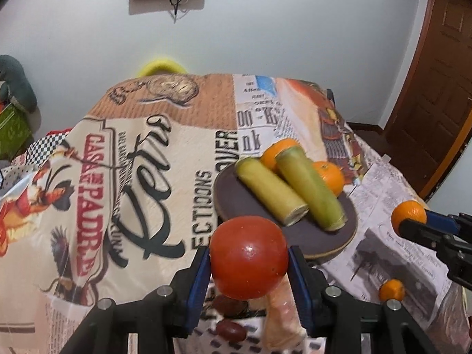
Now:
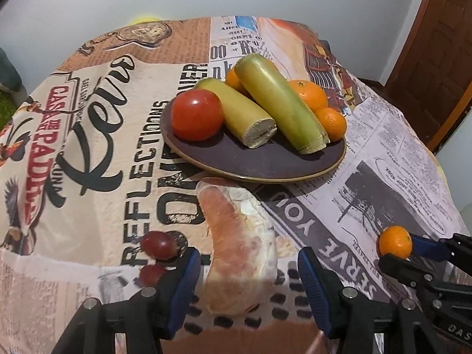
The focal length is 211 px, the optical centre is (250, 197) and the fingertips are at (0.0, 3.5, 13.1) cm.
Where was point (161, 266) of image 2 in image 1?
[231, 320]
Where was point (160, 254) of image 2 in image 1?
[230, 312]
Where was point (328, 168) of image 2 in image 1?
[346, 242]
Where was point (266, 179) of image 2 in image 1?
[303, 255]
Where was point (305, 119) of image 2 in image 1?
[331, 205]
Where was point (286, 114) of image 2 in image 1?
[317, 201]
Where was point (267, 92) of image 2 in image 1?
[303, 182]
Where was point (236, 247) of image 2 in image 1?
[286, 304]
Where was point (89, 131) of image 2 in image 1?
[141, 196]
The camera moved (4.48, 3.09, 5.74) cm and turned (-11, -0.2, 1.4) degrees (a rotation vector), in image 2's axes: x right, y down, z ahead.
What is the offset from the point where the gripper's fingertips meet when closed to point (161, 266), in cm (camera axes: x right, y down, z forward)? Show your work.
In image 1: (231, 320)
Lens distortion: too large to triangulate
Depth by eye ≈ 12.6 cm
Right of the camera ≈ -5.9 cm
Down from the camera ≈ 4.6 cm
From the fingertips = (right, down, depth) − fingertips = (-5.9, 4.6, 12.6) − (0.0, 3.5, 13.1) = (-5.9, 1.1, -0.5) cm
If I closed now, would that point be between the fingertips? no
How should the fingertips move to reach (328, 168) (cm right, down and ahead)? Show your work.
In image 1: (346, 242)
Lens distortion: too large to triangulate
Depth by eye ≈ 16.5 cm
Right of the camera ≈ 6.5 cm
Down from the camera ≈ -2.4 cm
From the fingertips = (right, down, depth) − fingertips = (6.5, -2.4, 16.5) − (0.0, 3.5, 13.1) = (6.5, -5.9, 3.4) cm
If I closed now, would that point be between the fingertips? no
